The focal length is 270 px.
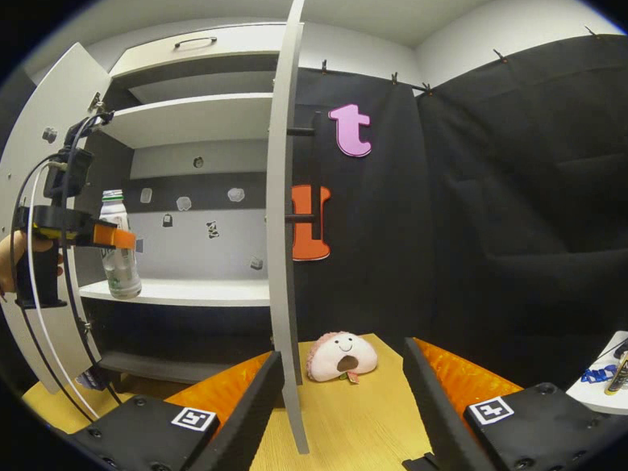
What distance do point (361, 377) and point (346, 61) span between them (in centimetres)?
208.6

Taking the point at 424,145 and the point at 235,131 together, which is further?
the point at 424,145

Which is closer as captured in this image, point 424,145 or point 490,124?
point 490,124

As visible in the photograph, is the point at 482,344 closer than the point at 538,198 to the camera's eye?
No

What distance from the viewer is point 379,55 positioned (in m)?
1.569

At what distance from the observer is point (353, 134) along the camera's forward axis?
110.2 centimetres

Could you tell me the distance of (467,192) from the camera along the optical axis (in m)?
0.959

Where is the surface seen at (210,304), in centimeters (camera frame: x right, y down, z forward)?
(-20.0, 14.8, 44.9)

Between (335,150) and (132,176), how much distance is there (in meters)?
0.843

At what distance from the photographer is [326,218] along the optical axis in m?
1.067

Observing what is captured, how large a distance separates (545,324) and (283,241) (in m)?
0.989

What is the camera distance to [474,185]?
3.036 ft

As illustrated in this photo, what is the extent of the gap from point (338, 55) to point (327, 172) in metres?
1.246

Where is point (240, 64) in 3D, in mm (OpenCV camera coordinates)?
(-216, -537, 544)

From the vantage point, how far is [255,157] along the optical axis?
2.699 ft

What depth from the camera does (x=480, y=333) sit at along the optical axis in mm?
856

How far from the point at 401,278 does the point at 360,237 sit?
29.0cm

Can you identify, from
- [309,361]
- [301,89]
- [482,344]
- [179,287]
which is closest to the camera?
[179,287]

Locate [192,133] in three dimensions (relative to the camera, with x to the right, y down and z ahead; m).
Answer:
(-0.390, -0.363, 0.690)

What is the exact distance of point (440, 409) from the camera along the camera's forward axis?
0.216ft

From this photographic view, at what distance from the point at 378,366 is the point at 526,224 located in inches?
31.14

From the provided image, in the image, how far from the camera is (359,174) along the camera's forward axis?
1.106m

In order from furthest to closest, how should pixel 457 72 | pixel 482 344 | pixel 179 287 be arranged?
pixel 457 72
pixel 482 344
pixel 179 287
